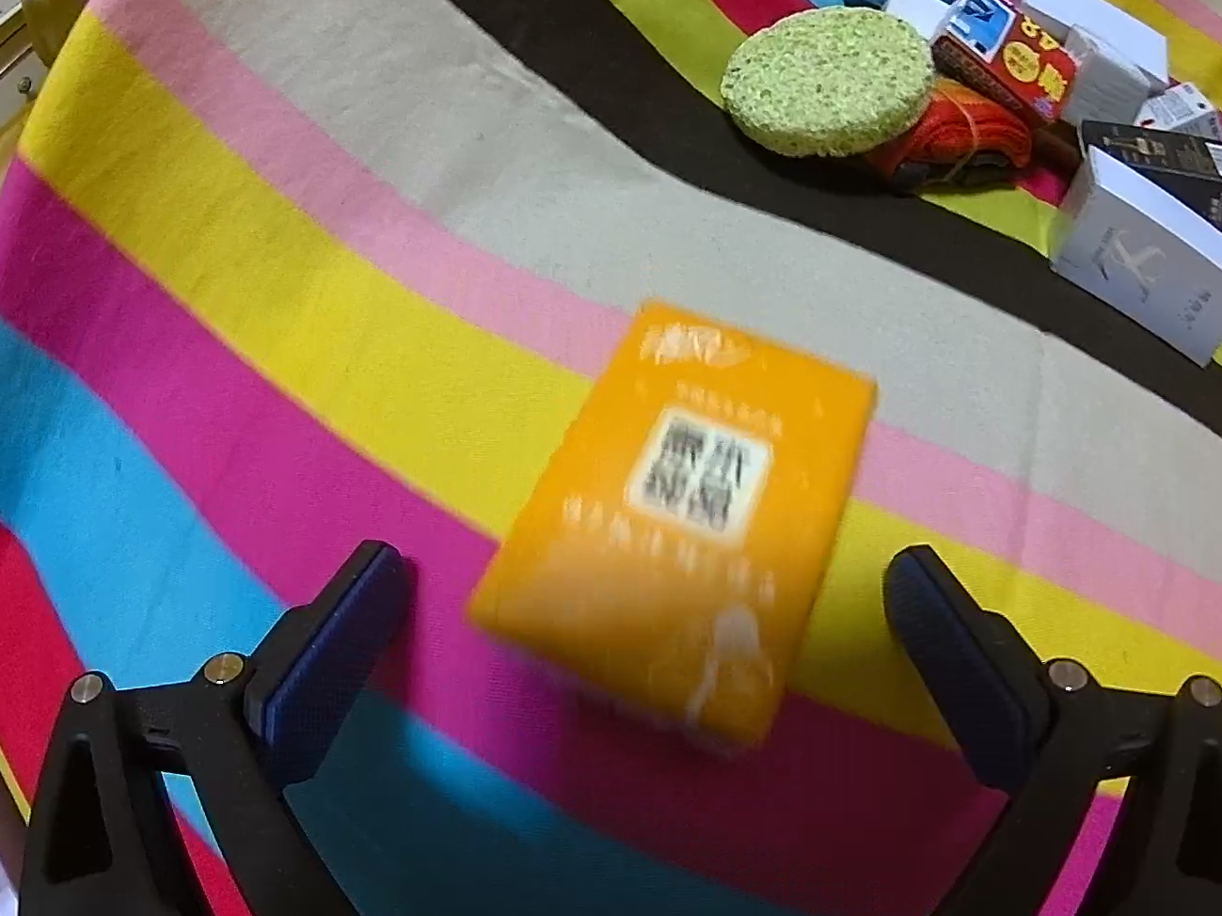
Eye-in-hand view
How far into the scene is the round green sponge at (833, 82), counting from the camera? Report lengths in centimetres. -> 16.6 centimetres
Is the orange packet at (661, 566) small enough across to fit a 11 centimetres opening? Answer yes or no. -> yes
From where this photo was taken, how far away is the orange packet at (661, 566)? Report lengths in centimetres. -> 8.8 centimetres
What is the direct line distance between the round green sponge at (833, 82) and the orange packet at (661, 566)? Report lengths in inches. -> 6.3 inches
